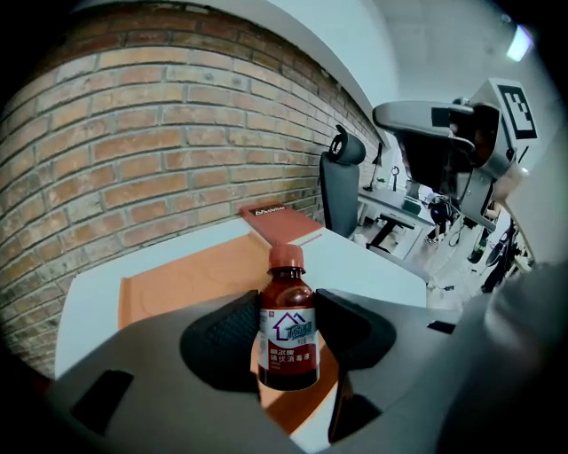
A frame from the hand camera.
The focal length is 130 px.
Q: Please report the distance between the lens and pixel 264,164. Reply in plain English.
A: Its depth is about 45.1 cm.
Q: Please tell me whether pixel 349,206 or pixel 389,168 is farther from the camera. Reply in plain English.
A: Pixel 389,168, I'd say.
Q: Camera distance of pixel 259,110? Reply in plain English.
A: Approximately 34.5 cm.
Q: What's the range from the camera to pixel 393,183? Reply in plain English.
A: Close to 186.5 cm.
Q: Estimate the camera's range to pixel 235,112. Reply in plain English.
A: Pixel 235,112 sits about 30.3 cm away.
